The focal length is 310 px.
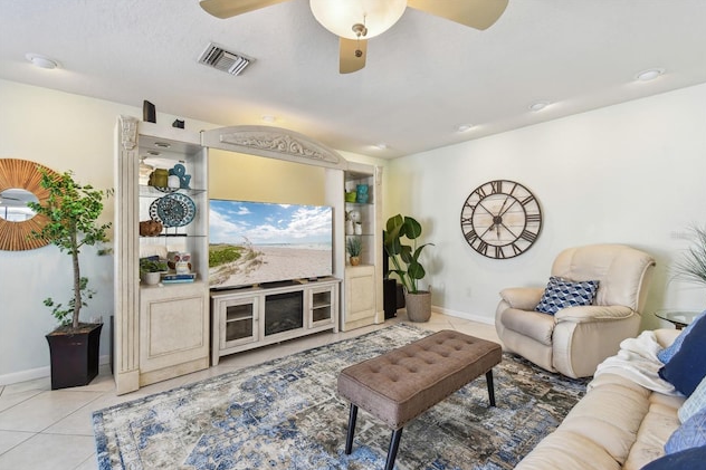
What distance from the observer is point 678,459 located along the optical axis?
2.28 ft

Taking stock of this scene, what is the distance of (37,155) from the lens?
8.97ft

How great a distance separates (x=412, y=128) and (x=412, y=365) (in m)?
3.00

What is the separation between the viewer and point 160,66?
2.39m

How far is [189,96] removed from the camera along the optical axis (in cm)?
295

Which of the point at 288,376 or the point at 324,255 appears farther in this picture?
the point at 324,255

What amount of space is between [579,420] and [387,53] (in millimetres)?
2419

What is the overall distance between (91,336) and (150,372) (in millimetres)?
601

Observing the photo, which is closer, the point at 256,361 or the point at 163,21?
the point at 163,21

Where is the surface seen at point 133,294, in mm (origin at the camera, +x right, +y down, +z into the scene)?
(-1794, 484, 2505)

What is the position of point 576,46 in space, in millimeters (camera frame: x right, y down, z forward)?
(1586, -1336, 2172)

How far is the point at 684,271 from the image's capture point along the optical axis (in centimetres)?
288

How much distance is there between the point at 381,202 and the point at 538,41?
2597 millimetres

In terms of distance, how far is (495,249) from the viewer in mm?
4159

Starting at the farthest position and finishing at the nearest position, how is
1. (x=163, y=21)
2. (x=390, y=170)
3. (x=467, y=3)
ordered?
(x=390, y=170), (x=163, y=21), (x=467, y=3)

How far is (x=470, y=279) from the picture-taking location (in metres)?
4.46

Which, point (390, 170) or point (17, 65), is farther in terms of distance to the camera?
point (390, 170)

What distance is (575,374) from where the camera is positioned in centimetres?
251

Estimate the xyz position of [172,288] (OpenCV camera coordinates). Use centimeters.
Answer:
(-159, 47, 271)

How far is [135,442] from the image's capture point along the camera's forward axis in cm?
184

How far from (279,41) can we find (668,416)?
290 centimetres

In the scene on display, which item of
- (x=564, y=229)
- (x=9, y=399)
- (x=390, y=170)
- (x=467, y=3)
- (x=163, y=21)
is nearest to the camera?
(x=467, y=3)

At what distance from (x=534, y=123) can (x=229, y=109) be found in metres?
3.59
